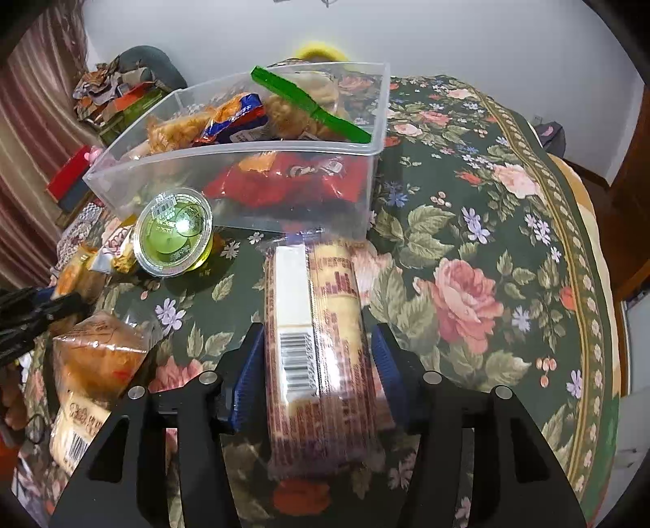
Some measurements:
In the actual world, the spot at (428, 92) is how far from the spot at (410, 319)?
About 421 millimetres, straight-line.
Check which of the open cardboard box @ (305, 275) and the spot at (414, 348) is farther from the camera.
I can't tell, because I don't see any open cardboard box.
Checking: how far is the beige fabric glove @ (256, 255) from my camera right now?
I don't see any beige fabric glove in this image.
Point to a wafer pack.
(321, 346)
